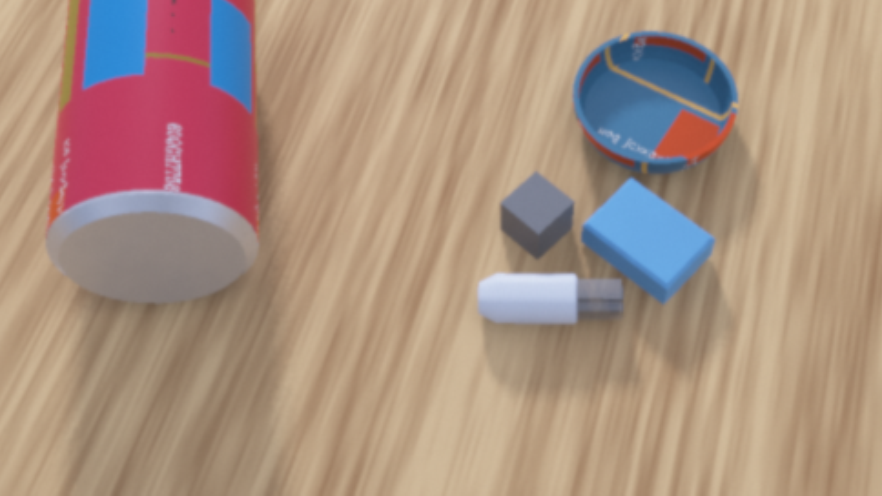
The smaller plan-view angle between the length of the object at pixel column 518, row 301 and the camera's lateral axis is 2 degrees.
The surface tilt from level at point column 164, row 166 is 18 degrees.
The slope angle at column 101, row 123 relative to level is 18 degrees.
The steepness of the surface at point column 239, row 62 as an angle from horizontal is 67 degrees.
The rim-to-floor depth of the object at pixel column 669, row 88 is 1 cm.
